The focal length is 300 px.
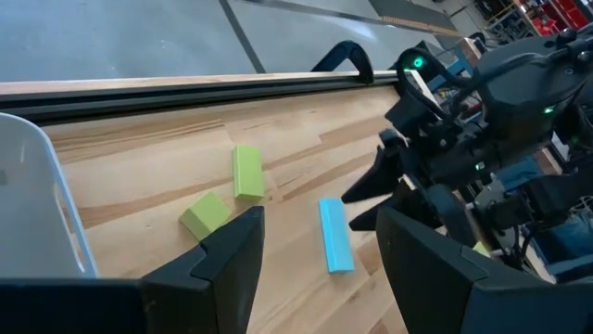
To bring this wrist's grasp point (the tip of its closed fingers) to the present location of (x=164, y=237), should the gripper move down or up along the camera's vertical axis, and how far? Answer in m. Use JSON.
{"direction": "down", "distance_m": 0.040}

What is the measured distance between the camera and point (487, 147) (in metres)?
0.261

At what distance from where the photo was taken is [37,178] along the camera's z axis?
0.211 metres

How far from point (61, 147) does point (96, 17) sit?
1.434 m

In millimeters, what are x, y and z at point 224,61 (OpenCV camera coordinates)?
(-412, -603, 1671)

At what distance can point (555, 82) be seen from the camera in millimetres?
218

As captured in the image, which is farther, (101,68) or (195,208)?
(101,68)

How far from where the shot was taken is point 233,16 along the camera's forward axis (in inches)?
75.01

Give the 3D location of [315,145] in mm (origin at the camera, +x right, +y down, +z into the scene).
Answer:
(25, -36, 435)

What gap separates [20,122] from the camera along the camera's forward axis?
16.9cm

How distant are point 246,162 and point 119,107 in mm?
133

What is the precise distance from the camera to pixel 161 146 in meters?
0.299

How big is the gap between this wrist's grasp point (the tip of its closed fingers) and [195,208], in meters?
0.182

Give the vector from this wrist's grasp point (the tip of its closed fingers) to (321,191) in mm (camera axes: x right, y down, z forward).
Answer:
(21, 10, 291)

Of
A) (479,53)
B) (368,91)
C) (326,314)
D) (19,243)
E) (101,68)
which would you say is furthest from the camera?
(479,53)

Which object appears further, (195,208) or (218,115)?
(218,115)

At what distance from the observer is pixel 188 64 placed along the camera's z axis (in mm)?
1509

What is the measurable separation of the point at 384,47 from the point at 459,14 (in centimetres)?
288.0

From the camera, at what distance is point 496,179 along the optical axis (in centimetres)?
70.9

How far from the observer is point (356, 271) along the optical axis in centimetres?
37.4

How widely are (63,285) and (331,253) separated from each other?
13.26 inches

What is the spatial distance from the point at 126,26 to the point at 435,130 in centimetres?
157.9

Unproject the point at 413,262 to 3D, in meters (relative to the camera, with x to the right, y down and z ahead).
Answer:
(0.031, 0.025, 0.081)

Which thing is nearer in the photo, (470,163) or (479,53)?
(470,163)

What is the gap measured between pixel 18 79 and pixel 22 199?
1165 mm

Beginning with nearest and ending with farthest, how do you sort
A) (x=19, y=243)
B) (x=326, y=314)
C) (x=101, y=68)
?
(x=19, y=243)
(x=326, y=314)
(x=101, y=68)

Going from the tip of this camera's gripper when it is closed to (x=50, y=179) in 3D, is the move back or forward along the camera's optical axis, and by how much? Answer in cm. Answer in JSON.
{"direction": "forward", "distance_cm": 8.1}
